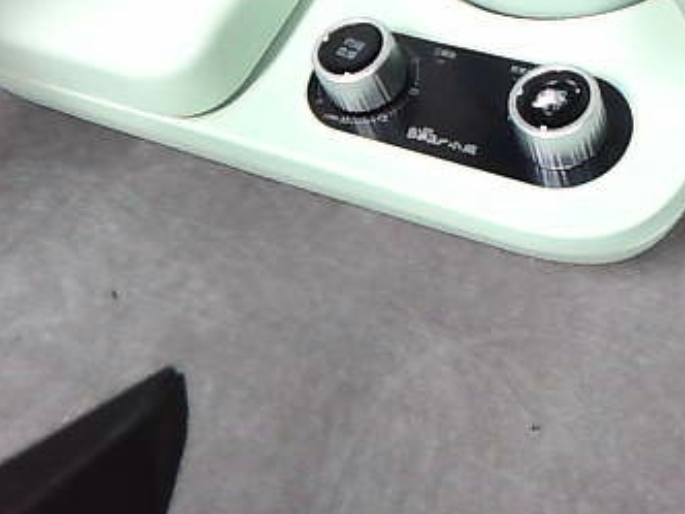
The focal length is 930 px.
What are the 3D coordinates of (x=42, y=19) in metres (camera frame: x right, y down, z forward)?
(-0.125, -0.100, 0.406)

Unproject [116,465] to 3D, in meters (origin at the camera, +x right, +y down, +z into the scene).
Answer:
(-0.024, 0.022, 0.109)

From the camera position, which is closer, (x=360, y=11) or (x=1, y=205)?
(x=360, y=11)

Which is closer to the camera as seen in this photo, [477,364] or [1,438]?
[477,364]

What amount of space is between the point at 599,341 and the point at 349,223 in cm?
12.3

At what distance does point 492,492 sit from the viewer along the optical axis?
0.34 metres

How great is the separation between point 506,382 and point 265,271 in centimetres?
12.1

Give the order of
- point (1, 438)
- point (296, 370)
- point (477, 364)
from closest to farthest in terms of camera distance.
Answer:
point (477, 364)
point (296, 370)
point (1, 438)

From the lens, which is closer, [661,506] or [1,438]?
[661,506]

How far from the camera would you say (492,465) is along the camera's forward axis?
0.34 meters

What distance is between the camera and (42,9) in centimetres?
40.9

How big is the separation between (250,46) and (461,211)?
11.9 centimetres

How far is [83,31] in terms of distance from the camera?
0.39m

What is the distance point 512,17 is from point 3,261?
267 mm

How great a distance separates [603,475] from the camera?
325mm

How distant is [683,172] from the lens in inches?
12.09

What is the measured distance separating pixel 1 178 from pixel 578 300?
30.2cm

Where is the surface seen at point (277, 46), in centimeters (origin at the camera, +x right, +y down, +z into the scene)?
(-2.8, -9.0, 39.9)

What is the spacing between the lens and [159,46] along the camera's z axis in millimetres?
376

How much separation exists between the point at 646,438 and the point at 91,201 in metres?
0.28

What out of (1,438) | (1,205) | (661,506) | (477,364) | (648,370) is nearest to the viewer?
(661,506)

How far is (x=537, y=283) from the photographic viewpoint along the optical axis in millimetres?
367

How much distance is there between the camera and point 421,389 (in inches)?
14.34
